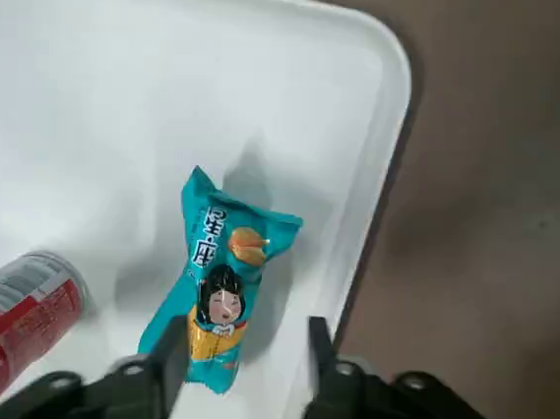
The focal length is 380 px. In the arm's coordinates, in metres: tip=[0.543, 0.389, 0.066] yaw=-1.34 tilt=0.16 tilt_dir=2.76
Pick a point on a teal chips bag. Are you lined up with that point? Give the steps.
Teal chips bag: at (222, 291)
Where the gripper would land: (258, 299)
Gap right in the picture: about -0.014 m
Gap up in the picture: about 0.010 m
Picture right, in the arm's axes = (cos(yaw), sin(yaw)) = (cos(-1.34), sin(-1.34)) = (0.229, -0.973)
Picture up, in the arm's axes = (-sin(yaw), cos(yaw)) = (0.973, 0.229)
Move = gap right * picture right + gap up * picture up = -0.014 * (0.229, -0.973) + 0.010 * (0.973, 0.229) = (0.007, 0.016) m
New position = tip + move = (0.543, 0.389) + (0.007, 0.016) = (0.550, 0.405) m
Distance to move = sqrt(0.007^2 + 0.016^2) = 0.017 m
Lined up (within 0.02 m)? 0.017 < 0.02, so yes
